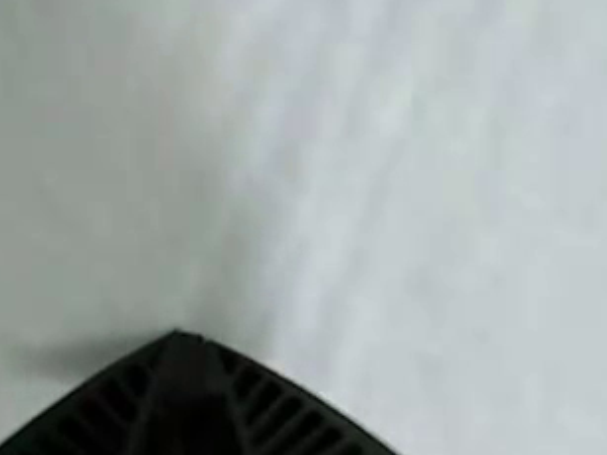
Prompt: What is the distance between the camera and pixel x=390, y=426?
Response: Its depth is about 13 cm.

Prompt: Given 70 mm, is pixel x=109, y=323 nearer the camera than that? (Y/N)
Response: N

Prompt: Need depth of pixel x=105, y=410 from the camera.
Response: It's about 10 cm away.

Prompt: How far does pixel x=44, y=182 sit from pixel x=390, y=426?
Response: Looks like 6 cm.

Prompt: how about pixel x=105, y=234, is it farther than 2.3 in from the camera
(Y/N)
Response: Y

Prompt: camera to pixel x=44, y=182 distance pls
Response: It's about 11 cm away.

